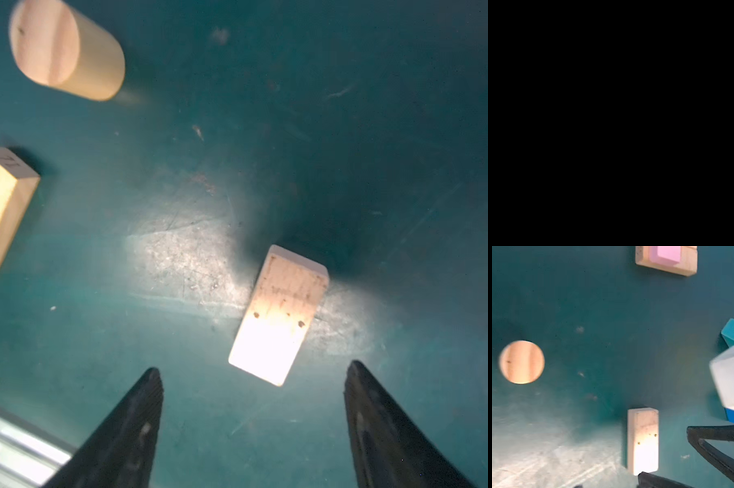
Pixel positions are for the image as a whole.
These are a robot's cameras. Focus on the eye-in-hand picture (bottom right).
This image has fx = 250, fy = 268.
The tan cylinder at (521, 362) has a width of 3.2 cm.
